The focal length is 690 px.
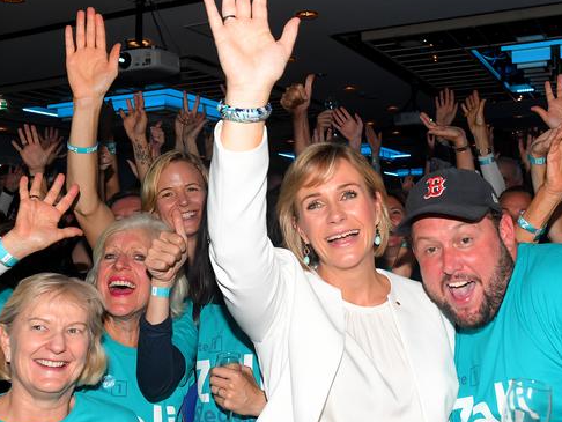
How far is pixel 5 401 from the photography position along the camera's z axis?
202cm

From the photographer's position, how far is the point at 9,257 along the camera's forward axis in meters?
2.17

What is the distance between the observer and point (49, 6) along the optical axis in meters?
6.91

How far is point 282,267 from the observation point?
185cm

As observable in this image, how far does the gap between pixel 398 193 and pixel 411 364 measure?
271 centimetres

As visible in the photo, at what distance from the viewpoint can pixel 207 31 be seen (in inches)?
302

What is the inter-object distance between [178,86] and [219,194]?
896cm

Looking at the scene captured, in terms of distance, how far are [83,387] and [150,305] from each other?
374mm

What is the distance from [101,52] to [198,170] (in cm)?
63

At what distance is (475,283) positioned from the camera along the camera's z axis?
1876 millimetres

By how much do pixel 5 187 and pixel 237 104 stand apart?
5.00 metres

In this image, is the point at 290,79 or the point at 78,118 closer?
the point at 78,118

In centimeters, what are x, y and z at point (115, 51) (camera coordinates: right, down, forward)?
(-66, -64, 284)

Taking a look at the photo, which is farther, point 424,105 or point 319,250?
point 424,105

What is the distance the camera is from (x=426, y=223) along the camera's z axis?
6.51 feet

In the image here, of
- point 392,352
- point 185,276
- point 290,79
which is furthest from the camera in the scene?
point 290,79

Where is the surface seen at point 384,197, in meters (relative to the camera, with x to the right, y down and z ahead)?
(0.33, -0.04, 2.19)

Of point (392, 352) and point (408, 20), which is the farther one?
point (408, 20)

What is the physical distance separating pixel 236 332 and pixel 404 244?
1.35m

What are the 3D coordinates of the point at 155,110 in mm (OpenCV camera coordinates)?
(-1945, -1560, 10937)

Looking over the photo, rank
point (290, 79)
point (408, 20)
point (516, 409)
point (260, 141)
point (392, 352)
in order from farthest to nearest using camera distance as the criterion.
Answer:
point (290, 79) > point (408, 20) > point (392, 352) > point (260, 141) > point (516, 409)

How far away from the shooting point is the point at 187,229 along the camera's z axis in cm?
292

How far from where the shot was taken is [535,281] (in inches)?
69.7
